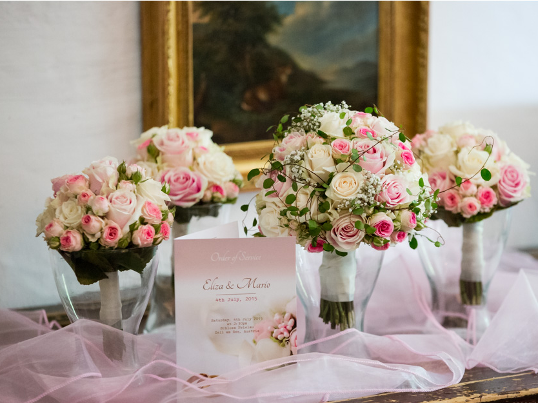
Prompt: What's the biggest dimension of the white ribbon wrap near (472, 253), in metres?
Response: 0.09 m.

Prompt: Judging from the image, how far is the printed wedding card near (229, 294) from the pink rose near (184, 186), in metres?
Response: 0.22 m.

Prompt: Which of these two is further from the camera: the printed wedding card, the white ribbon wrap near (472, 253)?
Response: The white ribbon wrap.

Prompt: narrower than 0.06 m, the clear glass vase near (464, 271)? (yes/no)
Response: No.

Prompt: How wide is the bridal bouquet near (340, 193) from the gripper's point of view, in metres?
Response: 0.24 m.

Prompt: Set the gripper width for the white ribbon wrap near (472, 253): how wide is it, in metres?
Response: 0.03 m.

Prompt: Depth-wise, the bridal bouquet near (340, 193) or the pink rose near (184, 186): which comes first?
Response: The bridal bouquet.

Prompt: Can you estimate how wide the printed wedding card actually is, in metres?
Response: 0.15 m.

